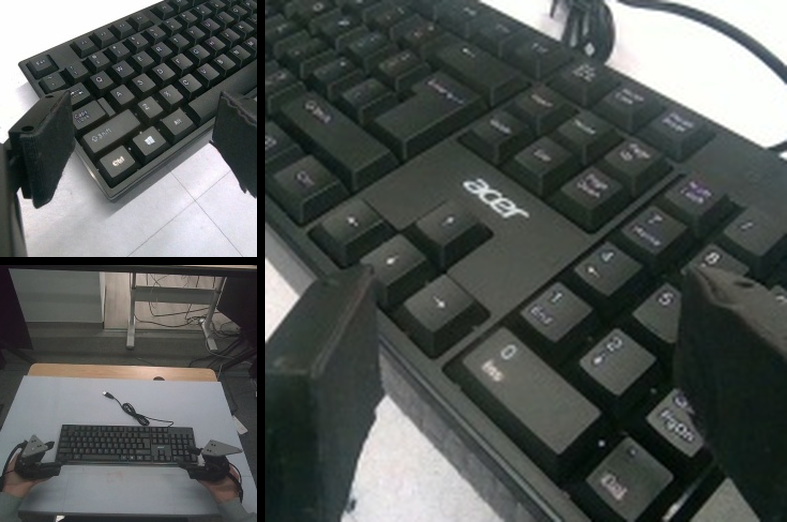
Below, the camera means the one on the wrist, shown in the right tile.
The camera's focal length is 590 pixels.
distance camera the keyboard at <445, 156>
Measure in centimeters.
18.4 centimeters
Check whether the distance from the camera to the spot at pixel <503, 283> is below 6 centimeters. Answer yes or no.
no
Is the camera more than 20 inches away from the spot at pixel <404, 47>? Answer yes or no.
no
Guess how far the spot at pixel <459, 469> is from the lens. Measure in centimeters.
13.7 centimeters
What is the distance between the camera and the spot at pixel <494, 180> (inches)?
7.0 inches
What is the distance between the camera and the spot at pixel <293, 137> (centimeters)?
19.0 centimeters
